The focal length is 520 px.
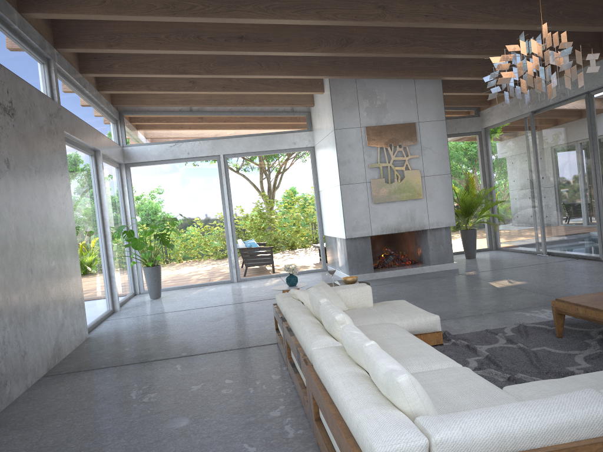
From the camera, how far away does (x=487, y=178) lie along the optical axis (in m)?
11.7

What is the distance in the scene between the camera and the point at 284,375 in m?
4.30

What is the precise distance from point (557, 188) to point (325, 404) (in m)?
8.50

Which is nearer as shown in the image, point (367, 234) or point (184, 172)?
point (367, 234)

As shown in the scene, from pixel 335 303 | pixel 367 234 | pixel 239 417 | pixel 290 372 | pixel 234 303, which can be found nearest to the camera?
pixel 239 417

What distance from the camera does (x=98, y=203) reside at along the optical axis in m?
8.53

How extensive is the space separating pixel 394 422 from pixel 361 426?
0.43 ft

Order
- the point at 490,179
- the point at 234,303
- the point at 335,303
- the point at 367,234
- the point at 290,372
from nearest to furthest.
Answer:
the point at 290,372 < the point at 335,303 < the point at 234,303 < the point at 367,234 < the point at 490,179

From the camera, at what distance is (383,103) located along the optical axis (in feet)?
30.1

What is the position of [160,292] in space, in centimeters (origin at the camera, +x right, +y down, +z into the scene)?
(-262, 124, 971)

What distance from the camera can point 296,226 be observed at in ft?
36.6

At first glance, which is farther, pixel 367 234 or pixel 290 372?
pixel 367 234

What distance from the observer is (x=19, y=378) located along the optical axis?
4.55 meters

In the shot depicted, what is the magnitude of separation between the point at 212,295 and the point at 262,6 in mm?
5177

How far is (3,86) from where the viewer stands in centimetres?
491

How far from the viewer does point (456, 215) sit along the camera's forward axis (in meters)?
10.9

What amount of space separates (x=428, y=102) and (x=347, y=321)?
6966mm

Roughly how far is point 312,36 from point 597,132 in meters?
4.85

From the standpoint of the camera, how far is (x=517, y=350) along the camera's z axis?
4.26 meters

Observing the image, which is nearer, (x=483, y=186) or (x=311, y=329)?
(x=311, y=329)

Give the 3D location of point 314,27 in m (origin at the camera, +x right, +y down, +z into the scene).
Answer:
(0.17, -2.74, 7.19)

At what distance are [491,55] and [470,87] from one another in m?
2.39

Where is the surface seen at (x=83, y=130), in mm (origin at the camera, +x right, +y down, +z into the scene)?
(-3196, -1393, 7649)
